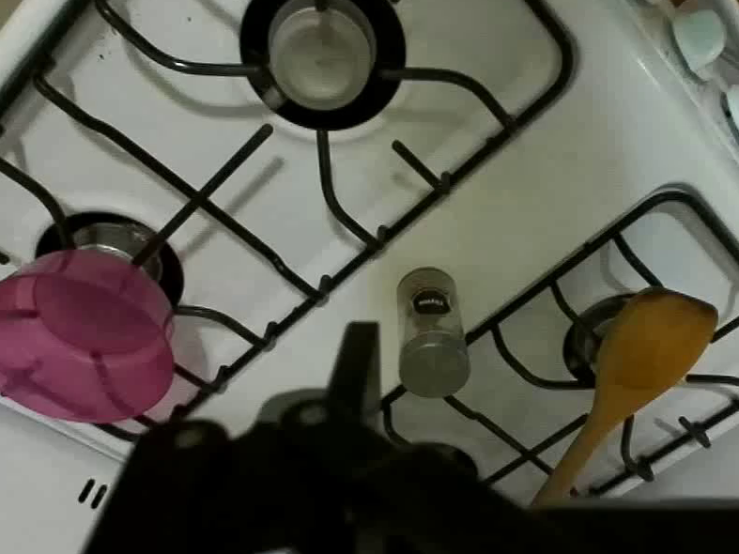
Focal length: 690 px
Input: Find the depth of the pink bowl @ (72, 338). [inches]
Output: roughly 17.8 inches
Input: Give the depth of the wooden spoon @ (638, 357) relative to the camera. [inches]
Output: roughly 18.6 inches
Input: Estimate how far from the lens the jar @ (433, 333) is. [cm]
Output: roughly 41.8 centimeters
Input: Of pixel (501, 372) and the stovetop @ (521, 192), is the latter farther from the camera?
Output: no
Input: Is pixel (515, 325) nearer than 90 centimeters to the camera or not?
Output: yes
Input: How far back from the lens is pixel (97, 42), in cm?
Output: roughly 41.9 centimeters
